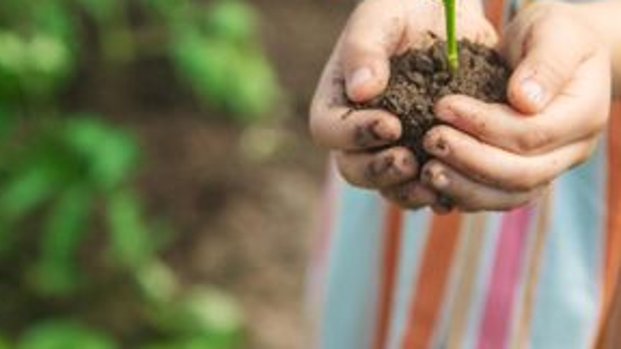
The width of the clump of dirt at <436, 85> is 5.9 cm.
